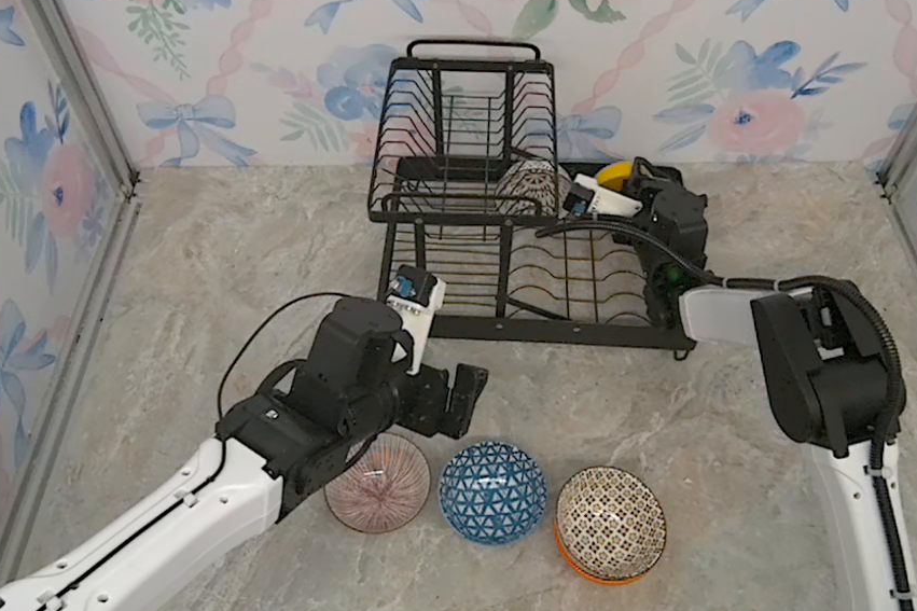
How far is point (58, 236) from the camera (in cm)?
108.0
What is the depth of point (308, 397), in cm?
62.5
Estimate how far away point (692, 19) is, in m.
1.065
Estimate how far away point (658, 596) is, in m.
0.844
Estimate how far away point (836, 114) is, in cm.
118.7
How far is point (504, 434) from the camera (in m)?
0.966
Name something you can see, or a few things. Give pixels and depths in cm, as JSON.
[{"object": "blue patterned bowl", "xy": [494, 494], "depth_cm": 90.5}, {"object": "orange dotted patterned bowl", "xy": [610, 524], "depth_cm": 86.7}]
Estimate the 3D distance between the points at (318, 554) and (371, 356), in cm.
35.9
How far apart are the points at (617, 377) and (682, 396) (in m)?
0.082
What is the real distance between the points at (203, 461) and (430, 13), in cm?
70.0
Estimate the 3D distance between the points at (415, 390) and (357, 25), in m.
0.562
